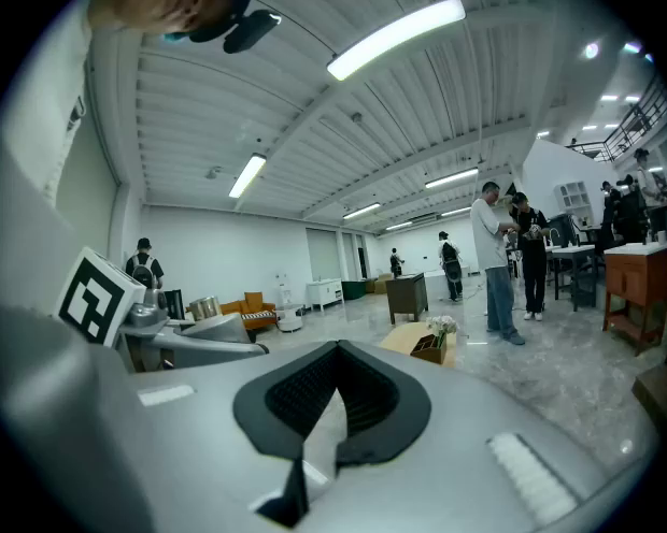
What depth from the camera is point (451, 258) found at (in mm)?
2848

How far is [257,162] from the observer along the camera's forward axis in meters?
1.678

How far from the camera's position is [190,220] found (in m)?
2.684

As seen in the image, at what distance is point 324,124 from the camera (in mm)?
1610

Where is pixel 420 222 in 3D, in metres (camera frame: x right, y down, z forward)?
(2.961, -1.488, 5.045)

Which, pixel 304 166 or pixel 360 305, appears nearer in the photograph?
pixel 304 166

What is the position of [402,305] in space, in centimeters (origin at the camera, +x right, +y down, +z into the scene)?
(105.9, 60.6, 233.5)

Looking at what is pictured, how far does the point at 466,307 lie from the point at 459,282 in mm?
797

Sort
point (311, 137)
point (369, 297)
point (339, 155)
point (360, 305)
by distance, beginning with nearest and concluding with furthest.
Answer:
point (311, 137) → point (339, 155) → point (360, 305) → point (369, 297)

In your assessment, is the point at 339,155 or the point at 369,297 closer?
the point at 339,155

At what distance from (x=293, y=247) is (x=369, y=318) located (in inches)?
103.77

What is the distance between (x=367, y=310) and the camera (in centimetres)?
362.9

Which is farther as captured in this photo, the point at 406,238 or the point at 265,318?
the point at 406,238

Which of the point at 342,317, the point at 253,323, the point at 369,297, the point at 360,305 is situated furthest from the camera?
the point at 369,297

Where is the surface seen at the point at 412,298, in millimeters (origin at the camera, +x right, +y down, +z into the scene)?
(1167, 474, 2236)

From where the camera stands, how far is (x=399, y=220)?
209.00 inches

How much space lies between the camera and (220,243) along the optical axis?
10.058 ft

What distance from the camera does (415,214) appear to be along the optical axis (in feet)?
16.332

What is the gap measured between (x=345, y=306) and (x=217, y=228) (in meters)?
3.653

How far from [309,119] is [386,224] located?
185.18 inches

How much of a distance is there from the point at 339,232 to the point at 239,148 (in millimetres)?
3989

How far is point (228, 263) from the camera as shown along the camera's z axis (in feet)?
10.314

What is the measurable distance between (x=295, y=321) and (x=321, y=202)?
9.149 feet
